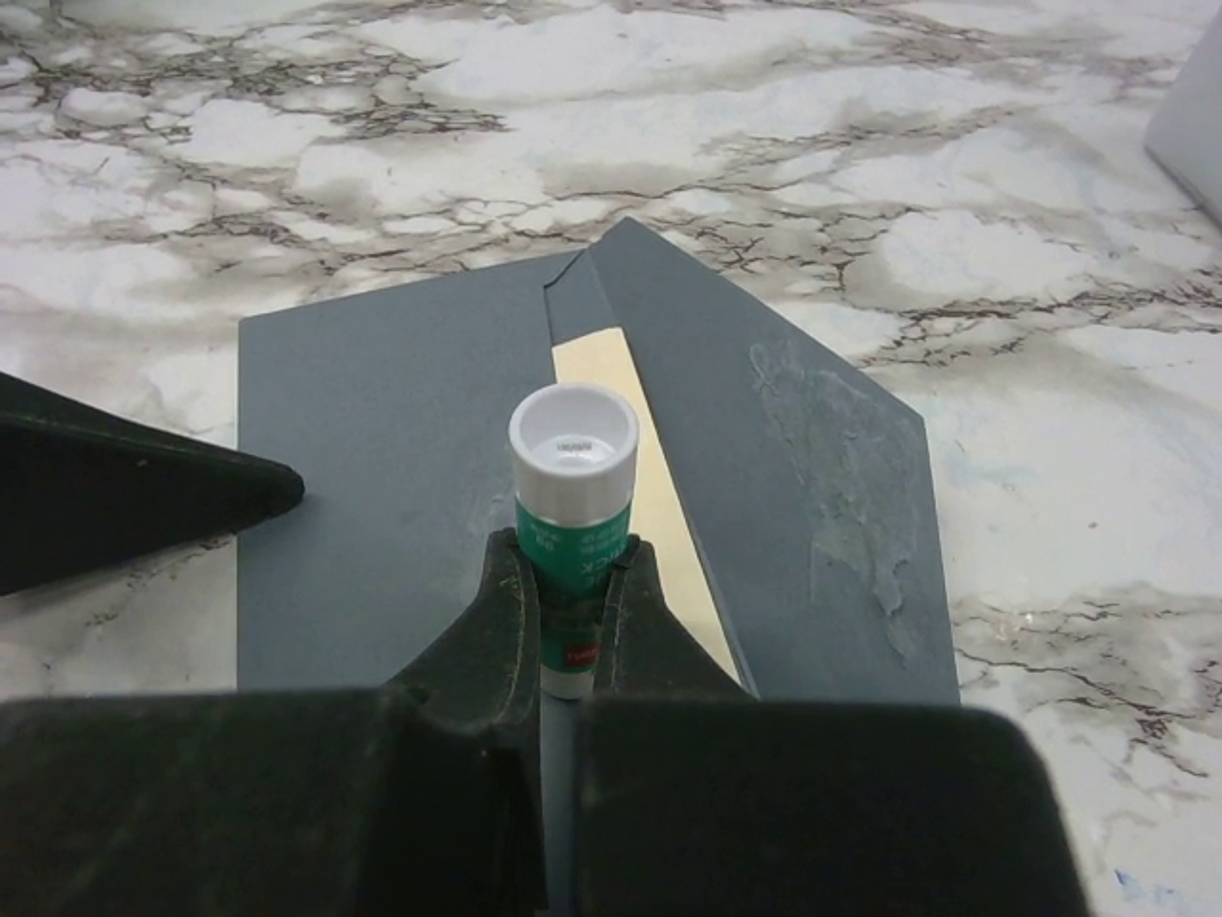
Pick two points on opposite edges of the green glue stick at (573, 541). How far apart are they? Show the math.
Physical size ≈ 1.7 cm
Edge pixels: (520, 541), (627, 541)
Apparent size = 627 - 520 = 107 px
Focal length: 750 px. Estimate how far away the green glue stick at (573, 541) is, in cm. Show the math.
Distance from the camera = focal length · physical size / apparent size = 750 · 1.7 / 107 = 11.9 cm
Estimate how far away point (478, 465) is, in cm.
19.6
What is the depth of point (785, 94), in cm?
29.4
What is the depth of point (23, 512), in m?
0.15
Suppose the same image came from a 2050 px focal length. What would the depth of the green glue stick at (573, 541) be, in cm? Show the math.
Distance from the camera = focal length · physical size / apparent size = 2050 · 1.7 / 107 = 32.6 cm
